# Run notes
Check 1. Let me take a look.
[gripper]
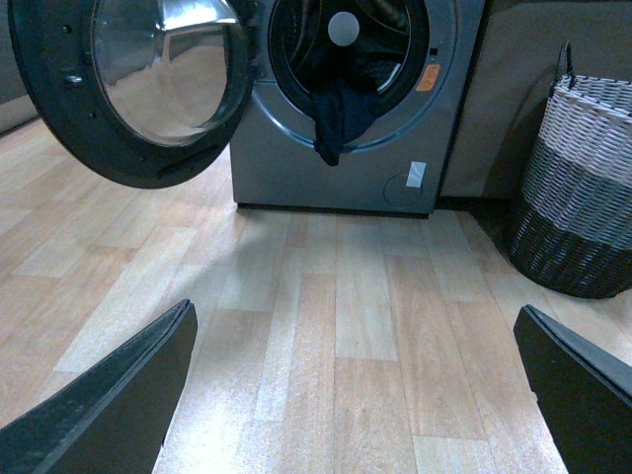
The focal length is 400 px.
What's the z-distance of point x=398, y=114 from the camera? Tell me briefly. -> About 102.0 cm from the camera.
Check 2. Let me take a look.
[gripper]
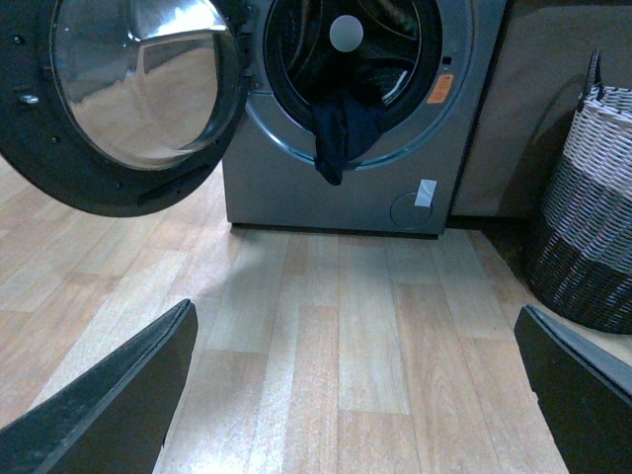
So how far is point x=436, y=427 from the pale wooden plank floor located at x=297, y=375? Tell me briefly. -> roughly 26.3 cm
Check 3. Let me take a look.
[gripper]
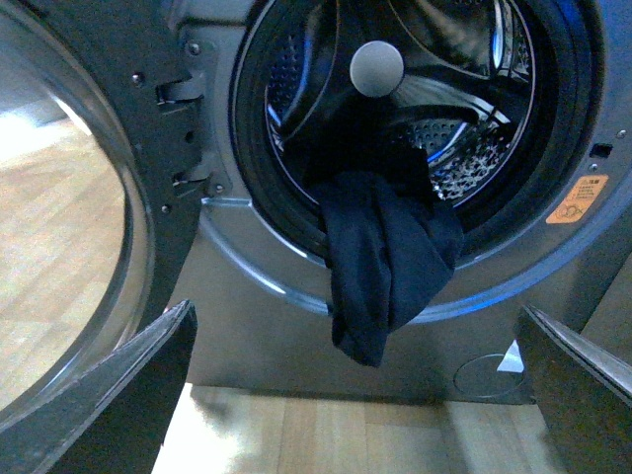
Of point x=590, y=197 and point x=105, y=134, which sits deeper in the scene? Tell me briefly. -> Looks like point x=590, y=197.
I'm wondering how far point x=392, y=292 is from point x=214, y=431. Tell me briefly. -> That's roughly 37.0 cm.
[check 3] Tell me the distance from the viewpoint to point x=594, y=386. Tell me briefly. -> Looks like 7.5 cm.
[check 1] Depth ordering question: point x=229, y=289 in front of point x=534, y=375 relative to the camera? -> No
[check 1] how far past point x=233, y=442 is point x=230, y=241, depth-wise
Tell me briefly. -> I'd say 47.3 cm.
